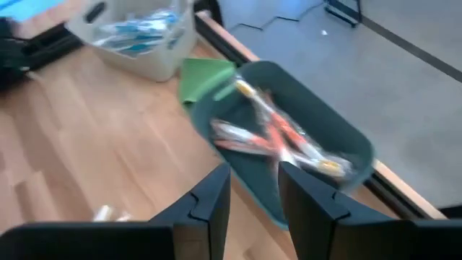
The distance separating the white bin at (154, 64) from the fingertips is 13.1 inches.
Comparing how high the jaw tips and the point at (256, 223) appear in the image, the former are higher.
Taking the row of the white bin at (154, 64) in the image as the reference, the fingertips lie below it.
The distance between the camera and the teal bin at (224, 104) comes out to 13.4 inches.
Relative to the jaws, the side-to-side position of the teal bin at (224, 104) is 1.1 inches left.
